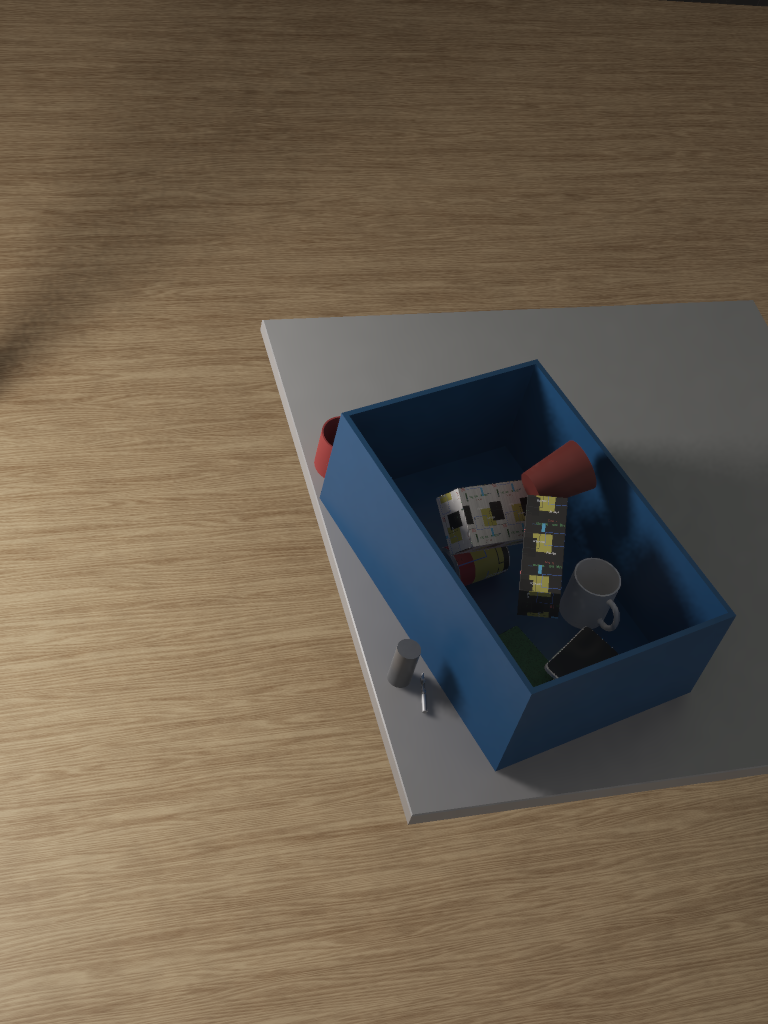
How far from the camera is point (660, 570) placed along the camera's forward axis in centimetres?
276.2

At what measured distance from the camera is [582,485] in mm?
2761

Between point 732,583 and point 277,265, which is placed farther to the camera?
point 277,265

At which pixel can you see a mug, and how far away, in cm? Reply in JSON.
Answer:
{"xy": [591, 595], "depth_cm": 276.7}

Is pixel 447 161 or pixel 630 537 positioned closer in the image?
pixel 630 537

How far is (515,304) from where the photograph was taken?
4583mm

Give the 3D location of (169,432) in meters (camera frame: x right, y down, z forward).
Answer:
(-0.522, -0.193, 4.029)

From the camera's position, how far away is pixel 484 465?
3039 mm

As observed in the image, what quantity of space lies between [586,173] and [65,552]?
2.174 m

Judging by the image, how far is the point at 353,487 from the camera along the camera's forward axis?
9.139 feet

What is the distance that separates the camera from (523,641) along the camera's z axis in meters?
2.761

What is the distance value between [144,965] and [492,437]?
119.9cm

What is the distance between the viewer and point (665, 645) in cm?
257.7

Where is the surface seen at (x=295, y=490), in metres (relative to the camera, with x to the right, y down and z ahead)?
(-0.213, -0.052, 3.989)

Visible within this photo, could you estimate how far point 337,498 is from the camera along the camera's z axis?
112.24 inches

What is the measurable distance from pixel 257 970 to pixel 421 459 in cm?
104.7

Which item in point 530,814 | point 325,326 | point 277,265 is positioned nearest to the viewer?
point 325,326

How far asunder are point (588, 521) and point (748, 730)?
451mm

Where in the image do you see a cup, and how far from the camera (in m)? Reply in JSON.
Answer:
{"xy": [561, 473], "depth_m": 2.746}
